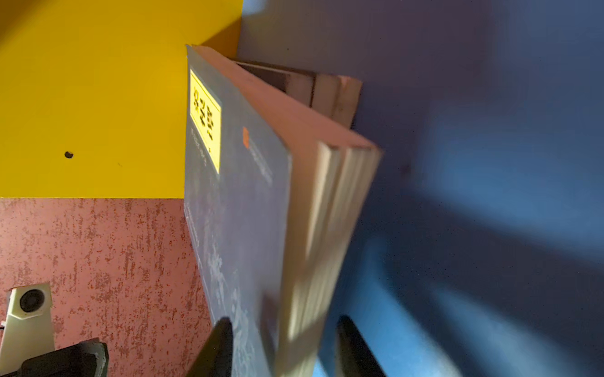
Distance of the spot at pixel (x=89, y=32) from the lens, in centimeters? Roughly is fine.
roughly 21 centimeters
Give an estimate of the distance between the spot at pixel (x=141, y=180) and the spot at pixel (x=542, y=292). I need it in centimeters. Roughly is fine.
roughly 28 centimeters
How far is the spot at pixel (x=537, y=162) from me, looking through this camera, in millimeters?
roughly 72 millimeters
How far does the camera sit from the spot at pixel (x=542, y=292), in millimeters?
roughly 74 millimeters
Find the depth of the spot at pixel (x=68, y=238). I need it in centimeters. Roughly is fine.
roughly 57 centimeters
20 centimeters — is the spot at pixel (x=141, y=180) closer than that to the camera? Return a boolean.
false
